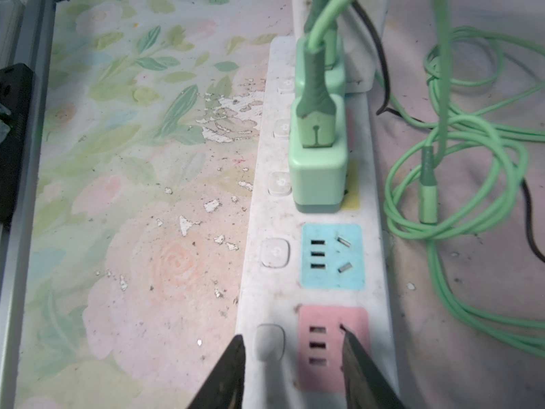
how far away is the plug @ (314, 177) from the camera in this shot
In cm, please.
The distance between the lens and the plug @ (314, 177) is 10.3 cm.
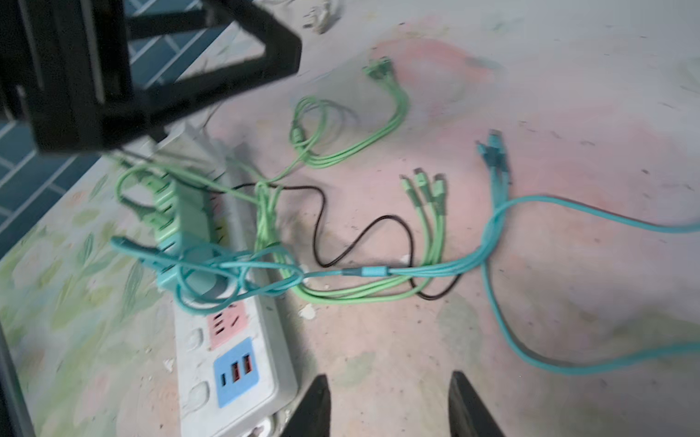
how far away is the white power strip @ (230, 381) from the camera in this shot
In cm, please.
The distance between the lens and the white power strip @ (230, 381) is 23.9 cm.
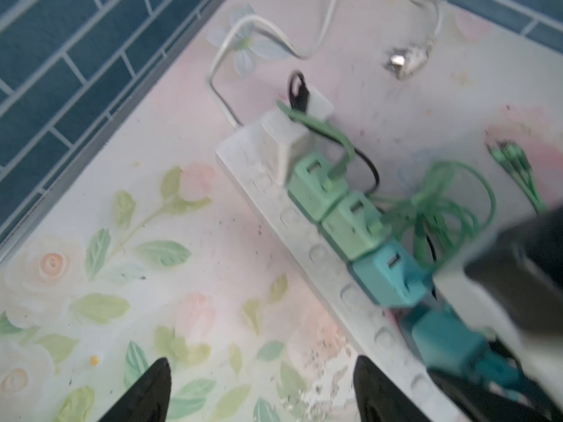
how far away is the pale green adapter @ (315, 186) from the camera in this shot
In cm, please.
The distance between the lens and the pale green adapter @ (315, 186) is 19.0 cm.
